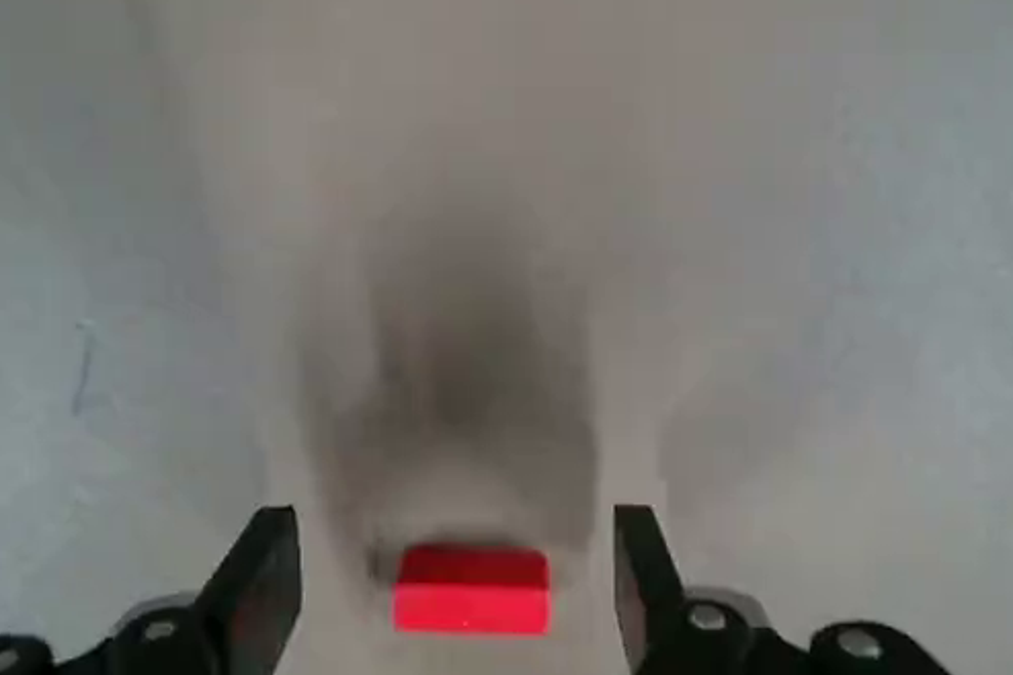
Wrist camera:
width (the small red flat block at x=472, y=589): 1.8 centimeters
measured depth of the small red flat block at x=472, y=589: 15.9 centimeters
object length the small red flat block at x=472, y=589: 3.2 centimeters
